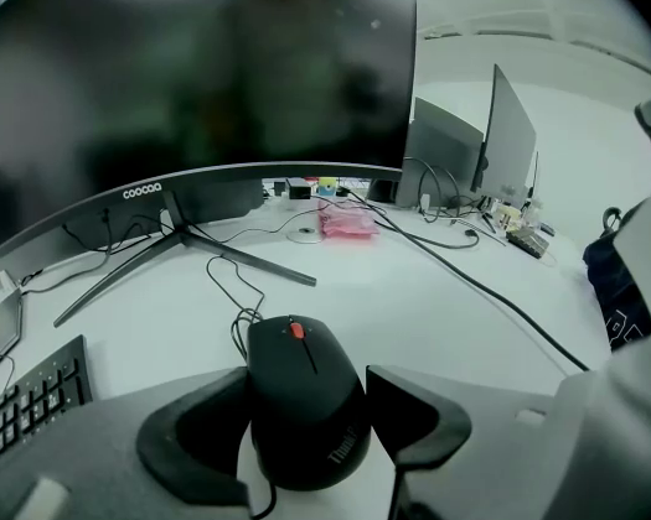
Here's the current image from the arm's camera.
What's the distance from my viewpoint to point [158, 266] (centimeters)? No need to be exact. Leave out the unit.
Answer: 20
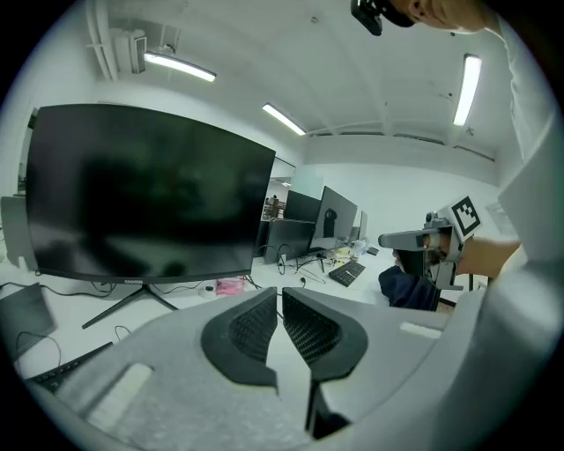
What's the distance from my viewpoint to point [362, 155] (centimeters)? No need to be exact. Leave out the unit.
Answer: 299
